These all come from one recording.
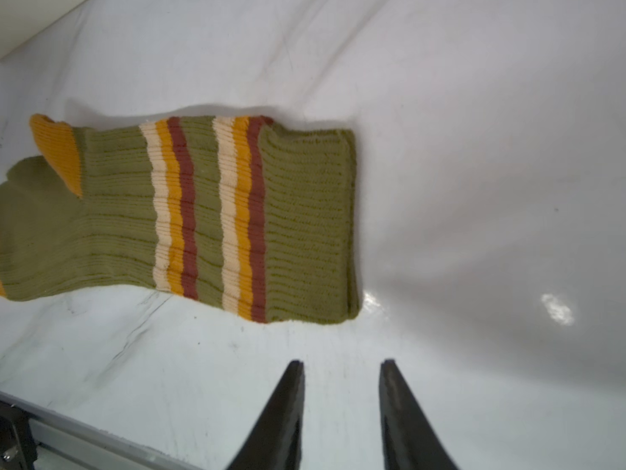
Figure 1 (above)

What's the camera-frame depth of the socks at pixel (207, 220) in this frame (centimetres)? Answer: ~15.0 cm.
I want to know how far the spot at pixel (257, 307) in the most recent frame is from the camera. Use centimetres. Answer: ~14.6 cm.
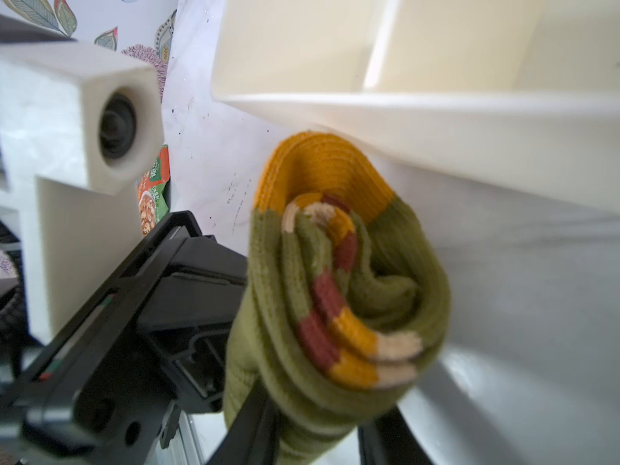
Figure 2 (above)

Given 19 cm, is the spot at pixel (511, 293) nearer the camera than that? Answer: Yep.
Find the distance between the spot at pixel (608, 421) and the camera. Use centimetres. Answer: ~6.6 cm.
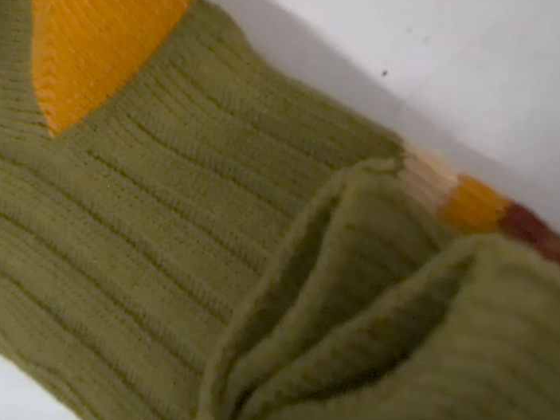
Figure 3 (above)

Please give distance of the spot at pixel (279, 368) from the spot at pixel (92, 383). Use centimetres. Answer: ~4.3 cm.
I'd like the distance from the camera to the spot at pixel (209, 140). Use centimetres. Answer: ~10.4 cm.
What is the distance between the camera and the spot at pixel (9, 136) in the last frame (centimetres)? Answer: ~10.8 cm.
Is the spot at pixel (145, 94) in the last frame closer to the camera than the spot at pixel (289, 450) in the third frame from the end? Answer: Nope.
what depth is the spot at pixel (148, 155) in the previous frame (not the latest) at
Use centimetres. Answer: ~9.1 cm.
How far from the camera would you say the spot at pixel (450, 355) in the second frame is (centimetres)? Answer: ~9.4 cm.
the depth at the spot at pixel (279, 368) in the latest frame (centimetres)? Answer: ~10.1 cm.
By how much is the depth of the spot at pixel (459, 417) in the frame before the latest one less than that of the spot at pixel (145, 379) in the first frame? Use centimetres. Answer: 12.8 cm.
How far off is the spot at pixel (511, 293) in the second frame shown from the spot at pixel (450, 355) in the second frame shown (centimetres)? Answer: ~3.0 cm.
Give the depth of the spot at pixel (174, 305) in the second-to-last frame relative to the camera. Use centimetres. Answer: ~10.1 cm.
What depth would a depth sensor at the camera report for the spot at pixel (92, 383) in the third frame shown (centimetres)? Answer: ~11.4 cm.
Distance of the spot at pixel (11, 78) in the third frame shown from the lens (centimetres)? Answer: ~10.6 cm.
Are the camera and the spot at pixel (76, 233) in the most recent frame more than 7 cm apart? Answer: Yep.
